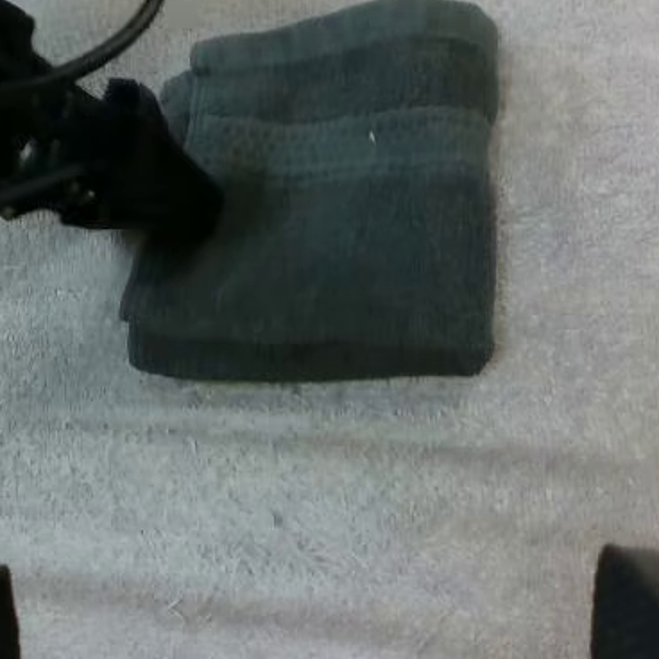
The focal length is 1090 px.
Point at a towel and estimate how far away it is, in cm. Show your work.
Location: (339, 126)
Edges: (307, 381), (311, 21)
Apparent size = sqrt((311 - 307)^2 + (381 - 21)^2) = 360 px
Real size: about 15.9 cm
Distance from the camera = focal length * real size / apparent size = 1090 * 15.9 / 360 = 48.1 cm
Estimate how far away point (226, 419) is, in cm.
45.0
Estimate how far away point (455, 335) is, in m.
0.42
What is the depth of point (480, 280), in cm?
41.9
